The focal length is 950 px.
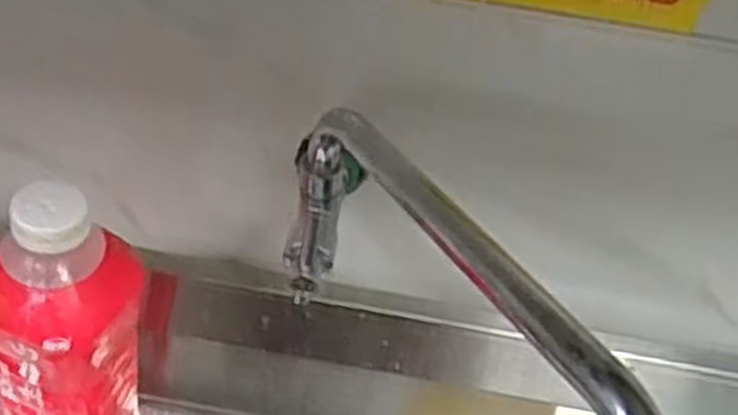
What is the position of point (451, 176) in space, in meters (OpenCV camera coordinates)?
(0.051, -0.019, 0.600)

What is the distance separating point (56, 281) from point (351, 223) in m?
0.21

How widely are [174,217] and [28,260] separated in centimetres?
15.0

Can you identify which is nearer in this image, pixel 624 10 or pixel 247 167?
pixel 624 10

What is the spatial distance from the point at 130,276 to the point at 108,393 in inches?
3.22

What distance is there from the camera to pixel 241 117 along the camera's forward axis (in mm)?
566

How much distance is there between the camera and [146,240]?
24.84 inches

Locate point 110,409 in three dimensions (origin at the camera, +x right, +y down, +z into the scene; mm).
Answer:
(-157, 123, 561)

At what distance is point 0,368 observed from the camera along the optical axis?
1.714ft

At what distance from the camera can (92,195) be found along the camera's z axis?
0.61 metres

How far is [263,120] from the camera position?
563 mm

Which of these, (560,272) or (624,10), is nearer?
(624,10)

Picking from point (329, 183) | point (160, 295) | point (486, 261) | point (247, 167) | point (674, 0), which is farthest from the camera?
point (160, 295)

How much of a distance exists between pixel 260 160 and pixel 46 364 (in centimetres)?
17.7

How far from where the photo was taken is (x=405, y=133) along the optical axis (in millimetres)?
580

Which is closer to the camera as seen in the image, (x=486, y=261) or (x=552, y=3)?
(x=486, y=261)

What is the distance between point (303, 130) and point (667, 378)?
0.36 meters

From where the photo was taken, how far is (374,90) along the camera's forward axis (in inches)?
22.04

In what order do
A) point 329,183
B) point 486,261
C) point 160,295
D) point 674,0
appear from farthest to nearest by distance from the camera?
1. point 160,295
2. point 329,183
3. point 674,0
4. point 486,261

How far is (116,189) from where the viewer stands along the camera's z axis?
0.61 metres

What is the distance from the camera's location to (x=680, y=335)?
2.123 feet

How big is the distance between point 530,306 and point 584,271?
0.968ft

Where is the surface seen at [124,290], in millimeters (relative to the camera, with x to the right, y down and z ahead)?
(-135, 46, 511)
